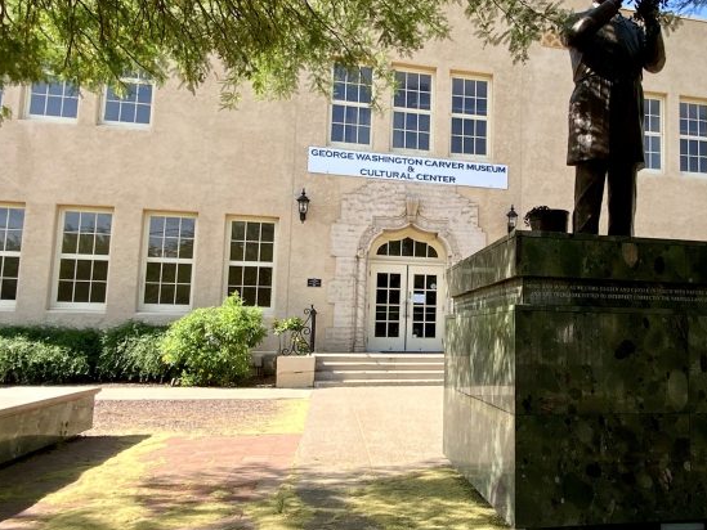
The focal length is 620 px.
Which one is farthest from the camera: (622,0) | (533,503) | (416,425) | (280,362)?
(280,362)

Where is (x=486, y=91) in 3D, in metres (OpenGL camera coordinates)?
(3.62, 4.67, -16.42)

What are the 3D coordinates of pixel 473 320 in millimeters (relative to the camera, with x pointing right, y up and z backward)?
(906, -416, -4555)

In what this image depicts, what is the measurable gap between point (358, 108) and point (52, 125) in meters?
7.01

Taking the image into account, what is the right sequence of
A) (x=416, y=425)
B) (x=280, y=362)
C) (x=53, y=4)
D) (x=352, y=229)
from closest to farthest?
1. (x=53, y=4)
2. (x=416, y=425)
3. (x=280, y=362)
4. (x=352, y=229)

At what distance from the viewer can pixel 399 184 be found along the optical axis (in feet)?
51.7

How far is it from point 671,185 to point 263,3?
1443 cm

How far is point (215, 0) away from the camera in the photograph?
5.59m

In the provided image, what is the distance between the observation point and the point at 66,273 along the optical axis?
622 inches

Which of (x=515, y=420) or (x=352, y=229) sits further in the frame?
(x=352, y=229)

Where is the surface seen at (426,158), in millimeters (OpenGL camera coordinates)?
(1946, 2721, -15867)

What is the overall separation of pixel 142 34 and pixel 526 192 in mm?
11895

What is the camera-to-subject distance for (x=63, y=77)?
21.1 ft

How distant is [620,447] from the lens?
11.0 ft

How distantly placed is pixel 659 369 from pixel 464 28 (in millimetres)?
14691

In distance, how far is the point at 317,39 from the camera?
5.79 meters

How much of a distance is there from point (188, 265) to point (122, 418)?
272 inches

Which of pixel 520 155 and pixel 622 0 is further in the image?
pixel 520 155

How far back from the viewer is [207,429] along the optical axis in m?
8.04

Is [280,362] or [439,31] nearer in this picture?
[439,31]

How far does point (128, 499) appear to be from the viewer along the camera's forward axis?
477 cm

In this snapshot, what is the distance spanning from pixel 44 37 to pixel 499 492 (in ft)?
17.9

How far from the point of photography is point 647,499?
10.9 feet
